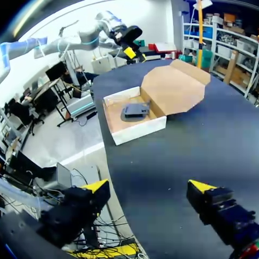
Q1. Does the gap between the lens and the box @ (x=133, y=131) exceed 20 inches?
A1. No.

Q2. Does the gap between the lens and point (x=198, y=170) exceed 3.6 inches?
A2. Yes.

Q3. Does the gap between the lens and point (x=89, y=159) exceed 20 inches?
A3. Yes.

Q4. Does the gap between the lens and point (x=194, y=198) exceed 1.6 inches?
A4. Yes.

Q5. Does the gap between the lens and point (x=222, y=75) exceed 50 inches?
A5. Yes.

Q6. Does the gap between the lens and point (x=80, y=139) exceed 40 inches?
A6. Yes.

